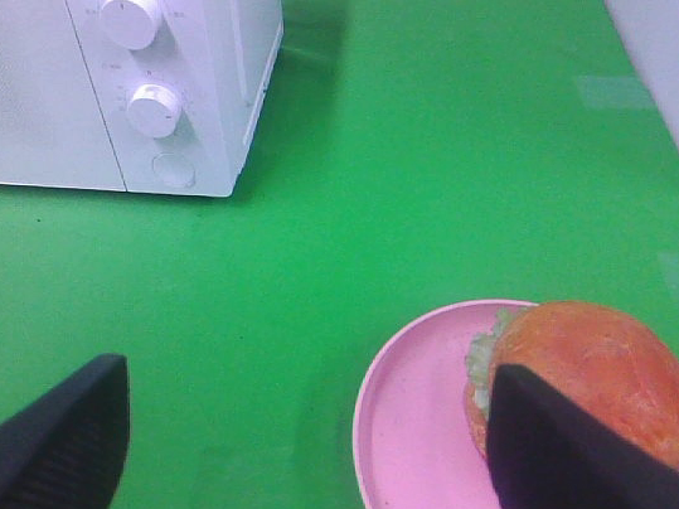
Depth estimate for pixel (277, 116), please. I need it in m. 0.636
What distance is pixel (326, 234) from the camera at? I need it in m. 0.527
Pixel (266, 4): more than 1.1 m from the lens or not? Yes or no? No.
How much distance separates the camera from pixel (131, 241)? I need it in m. 0.520
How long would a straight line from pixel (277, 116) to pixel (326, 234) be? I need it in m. 0.173
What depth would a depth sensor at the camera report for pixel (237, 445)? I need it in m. 0.405
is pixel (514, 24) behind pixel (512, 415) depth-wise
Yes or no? Yes.
